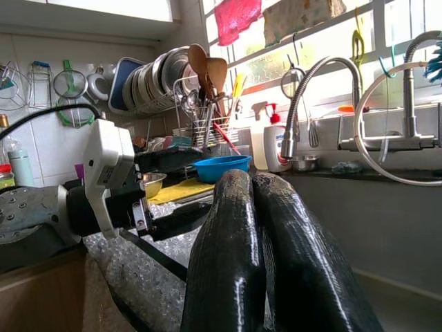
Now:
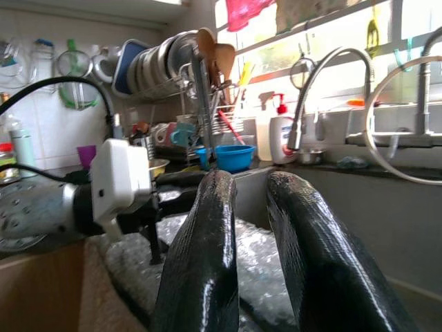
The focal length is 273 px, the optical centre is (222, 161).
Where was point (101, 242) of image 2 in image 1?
[102, 258]
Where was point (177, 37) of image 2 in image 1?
[169, 53]
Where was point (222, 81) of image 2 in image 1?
[215, 94]
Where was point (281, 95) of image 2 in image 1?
[273, 104]
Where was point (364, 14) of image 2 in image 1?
[348, 24]
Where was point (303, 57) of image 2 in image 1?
[293, 67]
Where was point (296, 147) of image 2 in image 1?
[290, 155]
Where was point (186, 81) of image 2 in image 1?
[180, 96]
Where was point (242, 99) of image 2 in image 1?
[236, 110]
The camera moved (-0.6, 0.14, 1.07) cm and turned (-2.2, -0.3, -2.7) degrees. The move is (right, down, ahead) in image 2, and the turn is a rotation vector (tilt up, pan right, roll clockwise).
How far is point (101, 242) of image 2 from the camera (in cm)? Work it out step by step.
In image 1: (102, 258)
Lens distortion: small
Corrected for the turn = (102, 258) rotated by (2.2, 0.3, 2.7) degrees = (101, 241)
Shift in y = 241 - 242 = -1 px, too small to triangulate
Depth ≈ 36.9 cm
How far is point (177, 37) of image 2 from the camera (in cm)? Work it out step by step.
In image 1: (169, 53)
Lens distortion: small
Corrected for the turn = (169, 53) rotated by (2.2, 0.3, 2.7) degrees = (175, 38)
Shift in x = 175 - 177 = -2 px, too small to triangulate
Depth ≈ 86.1 cm
